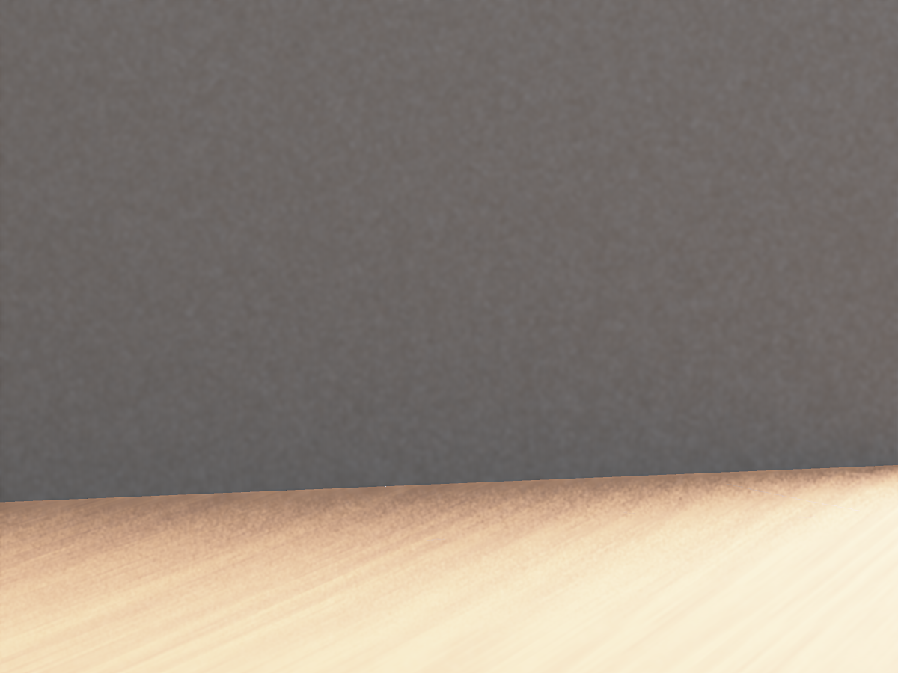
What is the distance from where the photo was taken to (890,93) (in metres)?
0.397

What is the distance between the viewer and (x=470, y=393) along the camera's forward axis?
0.387m

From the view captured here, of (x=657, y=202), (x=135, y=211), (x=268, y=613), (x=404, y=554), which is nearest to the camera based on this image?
(x=268, y=613)

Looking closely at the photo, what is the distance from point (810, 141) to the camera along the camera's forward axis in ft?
1.295

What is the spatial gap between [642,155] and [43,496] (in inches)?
6.17

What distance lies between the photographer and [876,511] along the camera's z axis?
369 millimetres

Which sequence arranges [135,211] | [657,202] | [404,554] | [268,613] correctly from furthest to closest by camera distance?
1. [657,202]
2. [135,211]
3. [404,554]
4. [268,613]

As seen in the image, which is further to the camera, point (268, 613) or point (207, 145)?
point (207, 145)

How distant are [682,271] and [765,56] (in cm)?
5.4

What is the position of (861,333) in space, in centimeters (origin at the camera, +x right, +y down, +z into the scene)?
(10.1, -0.1, 40.5)

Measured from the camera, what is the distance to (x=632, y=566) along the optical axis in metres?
0.326

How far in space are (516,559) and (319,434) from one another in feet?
0.231

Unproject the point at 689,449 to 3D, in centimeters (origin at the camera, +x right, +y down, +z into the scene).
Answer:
(5.8, 2.7, 40.1)

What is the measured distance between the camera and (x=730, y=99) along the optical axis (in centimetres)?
38.9

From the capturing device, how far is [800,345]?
402 millimetres

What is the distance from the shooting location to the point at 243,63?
14.31 inches

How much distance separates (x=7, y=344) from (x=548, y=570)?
0.130m

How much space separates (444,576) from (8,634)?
8.2cm

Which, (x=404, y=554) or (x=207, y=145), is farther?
(x=207, y=145)

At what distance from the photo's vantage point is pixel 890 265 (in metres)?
0.404

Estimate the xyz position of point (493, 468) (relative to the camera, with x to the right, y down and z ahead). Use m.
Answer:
(0.010, 0.031, 0.391)

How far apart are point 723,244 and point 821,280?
0.027m
